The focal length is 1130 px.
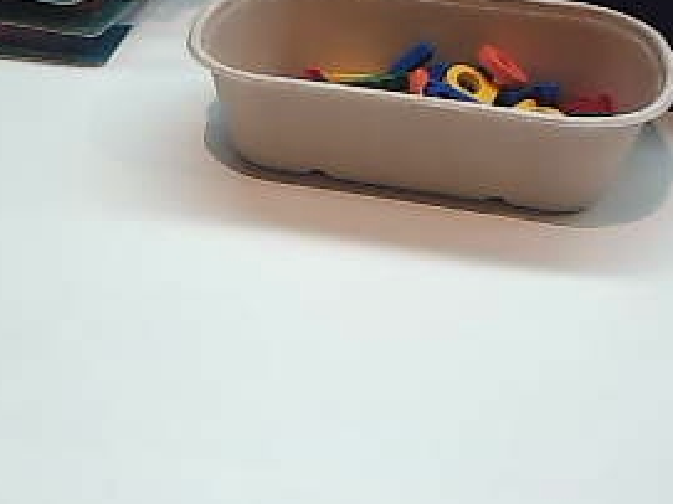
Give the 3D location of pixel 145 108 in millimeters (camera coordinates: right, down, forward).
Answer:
(-84, -63, 493)

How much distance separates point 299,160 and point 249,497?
6.46 inches

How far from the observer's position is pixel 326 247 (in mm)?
410

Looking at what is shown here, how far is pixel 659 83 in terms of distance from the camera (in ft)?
1.427

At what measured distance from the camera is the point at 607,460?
1.076 feet

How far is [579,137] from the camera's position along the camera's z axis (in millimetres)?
398

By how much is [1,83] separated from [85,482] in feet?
0.837

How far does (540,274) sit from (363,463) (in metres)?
0.113

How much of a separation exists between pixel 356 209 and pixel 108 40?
18.8 cm

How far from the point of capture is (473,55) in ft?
1.616

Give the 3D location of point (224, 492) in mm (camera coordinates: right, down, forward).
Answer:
(-30, 64, 311)

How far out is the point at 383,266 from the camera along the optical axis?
0.401 m

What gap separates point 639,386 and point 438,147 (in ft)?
0.377

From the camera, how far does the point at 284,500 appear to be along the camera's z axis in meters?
0.310

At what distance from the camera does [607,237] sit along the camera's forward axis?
0.423 m

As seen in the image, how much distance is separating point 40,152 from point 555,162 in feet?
0.673

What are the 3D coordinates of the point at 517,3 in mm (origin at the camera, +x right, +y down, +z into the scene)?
(79, -108, 485)

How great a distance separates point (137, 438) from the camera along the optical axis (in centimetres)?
32.6
